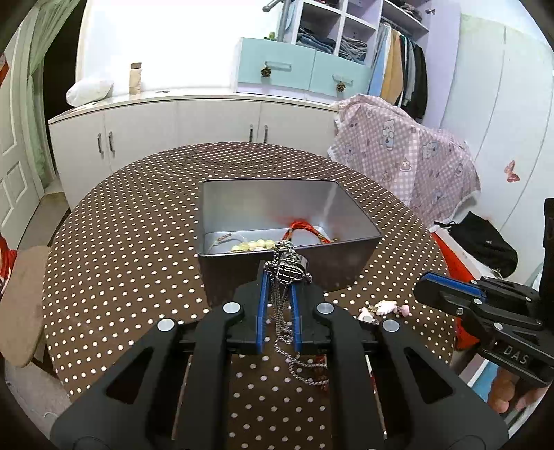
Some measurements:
Is the pink charm at column 384, row 307 more in the foreground than the surface at column 350, row 100?
Options: Yes | No
Yes
Is the metal box at column 353, row 256 more in the foreground than the surface at column 325, row 117?
Options: No | Yes
Yes
Is the surface at column 179, row 335 more in the foreground than the surface at column 430, row 245?
Options: Yes | No
Yes
Is the surface at column 425, row 294 more in the foreground than the surface at column 387, row 70?
Options: No | Yes
Yes
Checking: how far is the surface at column 338, row 348 from my camera right now?
Options: 109 millimetres | 56 millimetres
56 millimetres
What's the length of the vector from the metal box at column 353, row 256 to the pink charm at column 384, row 307?
Options: 70 millimetres | 241 millimetres | 130 millimetres
70 millimetres
What's the spatial distance between the surface at column 350, row 100 and the surface at column 425, row 294?
Options: 2097 millimetres | 4059 millimetres | 560 millimetres | 1084 millimetres
1084 millimetres
How far would I have to move to get from the surface at column 387, row 70 to the surface at column 179, row 335 in a straight line?
Options: 4554 millimetres | 2473 millimetres | 8387 millimetres | 1343 millimetres
1343 millimetres
